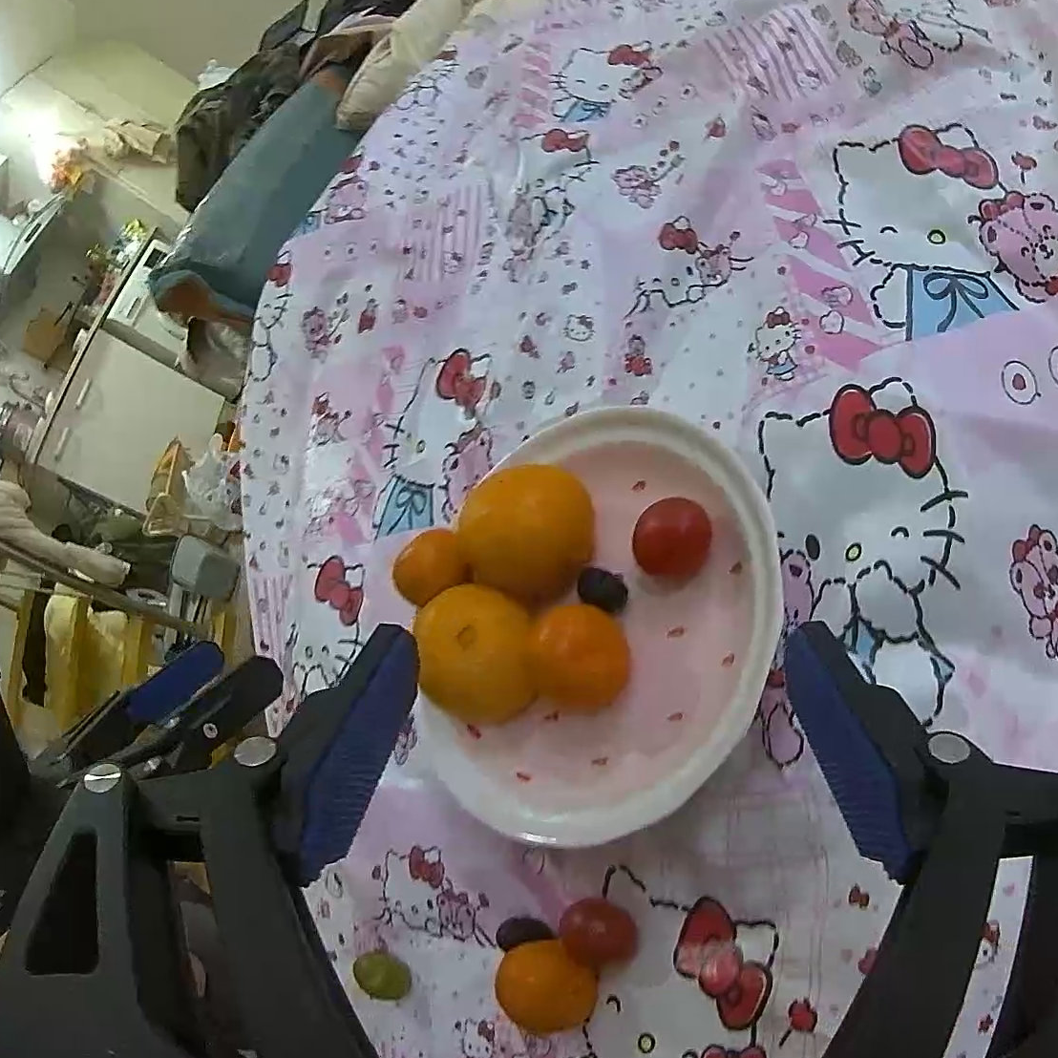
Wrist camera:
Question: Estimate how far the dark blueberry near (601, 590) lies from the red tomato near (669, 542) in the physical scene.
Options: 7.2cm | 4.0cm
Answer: 4.0cm

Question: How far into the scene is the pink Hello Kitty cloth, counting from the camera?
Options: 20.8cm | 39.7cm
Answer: 20.8cm

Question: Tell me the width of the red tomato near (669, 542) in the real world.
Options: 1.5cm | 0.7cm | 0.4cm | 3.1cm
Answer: 3.1cm

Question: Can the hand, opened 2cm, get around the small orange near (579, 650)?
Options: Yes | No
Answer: No

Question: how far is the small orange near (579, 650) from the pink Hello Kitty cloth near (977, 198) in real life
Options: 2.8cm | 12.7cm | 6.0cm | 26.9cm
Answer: 26.9cm

